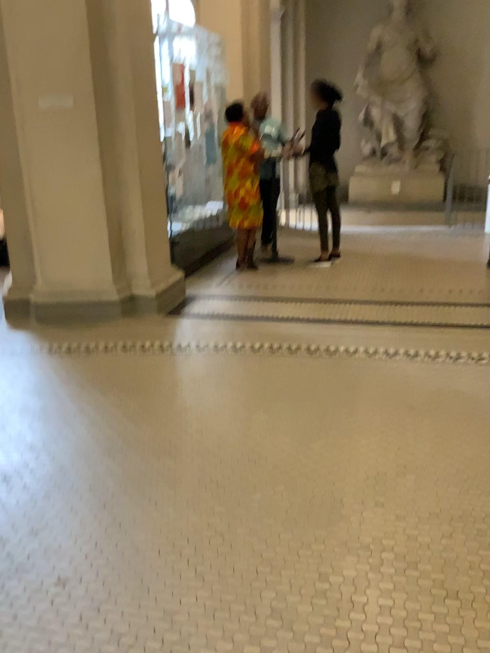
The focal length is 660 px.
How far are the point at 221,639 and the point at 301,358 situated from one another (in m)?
2.36

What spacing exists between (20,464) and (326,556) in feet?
4.72

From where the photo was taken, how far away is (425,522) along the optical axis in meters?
2.37

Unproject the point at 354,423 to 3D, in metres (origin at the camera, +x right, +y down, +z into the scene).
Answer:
(0.53, 0.47, 3.18)

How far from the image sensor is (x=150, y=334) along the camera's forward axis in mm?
4626

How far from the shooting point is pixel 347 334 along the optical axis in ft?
14.4

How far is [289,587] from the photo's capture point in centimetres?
206

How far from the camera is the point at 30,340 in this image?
4620 mm

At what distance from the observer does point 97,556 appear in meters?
2.23

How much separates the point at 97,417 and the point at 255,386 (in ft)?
2.89

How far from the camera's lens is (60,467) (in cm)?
284

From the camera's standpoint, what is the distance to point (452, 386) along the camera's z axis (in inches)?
142

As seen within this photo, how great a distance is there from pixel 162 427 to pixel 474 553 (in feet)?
5.14

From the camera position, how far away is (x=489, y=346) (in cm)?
407

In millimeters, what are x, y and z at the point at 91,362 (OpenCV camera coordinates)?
(-970, 227, 4147)

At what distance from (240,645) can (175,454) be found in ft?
3.86

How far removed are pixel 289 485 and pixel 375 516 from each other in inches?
14.9

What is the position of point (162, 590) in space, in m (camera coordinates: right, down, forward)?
(-0.26, 0.83, 2.06)
